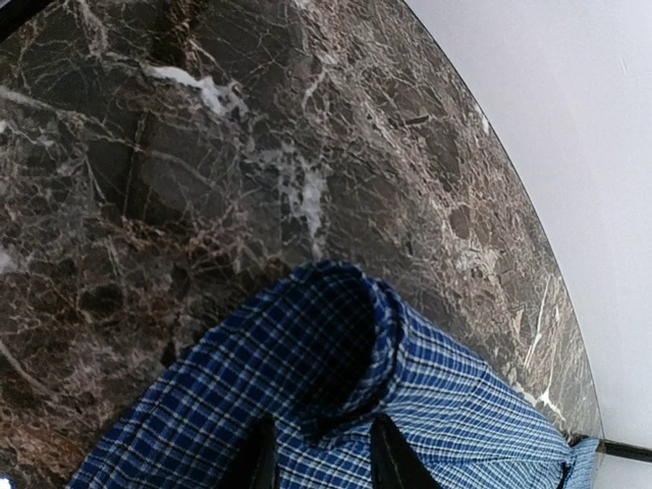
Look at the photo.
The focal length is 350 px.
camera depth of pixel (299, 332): 9.7 cm
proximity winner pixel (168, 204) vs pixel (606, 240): Pixel (168, 204)
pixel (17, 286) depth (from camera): 6.2 cm
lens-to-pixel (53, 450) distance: 6.2 cm
